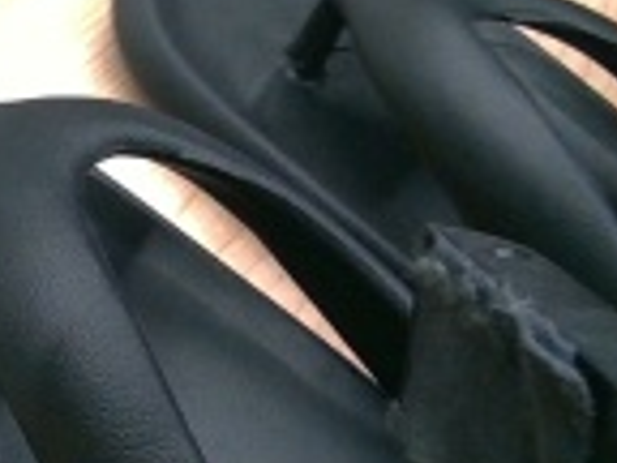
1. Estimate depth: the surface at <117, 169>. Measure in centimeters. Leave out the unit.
23.6
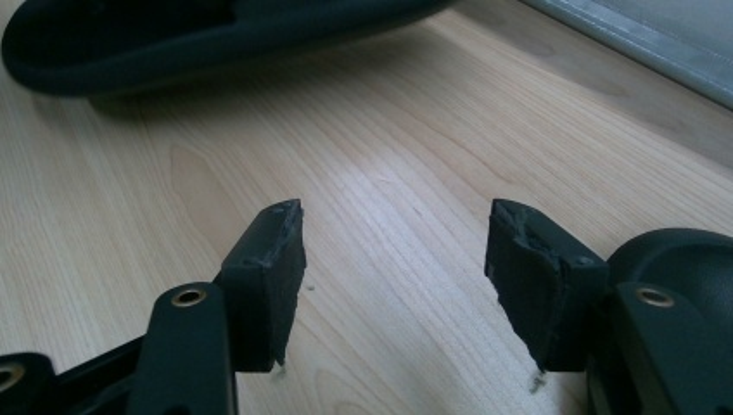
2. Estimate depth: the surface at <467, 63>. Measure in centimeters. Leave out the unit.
23.8
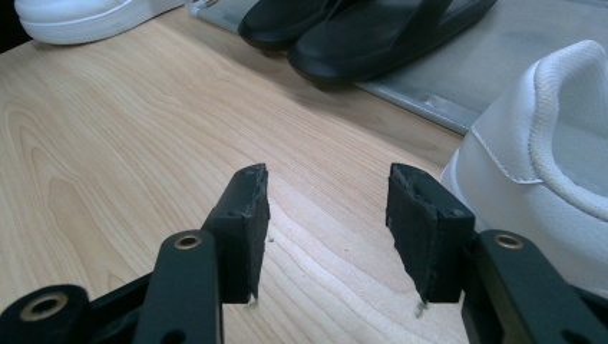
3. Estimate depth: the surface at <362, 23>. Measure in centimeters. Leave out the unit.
29.3
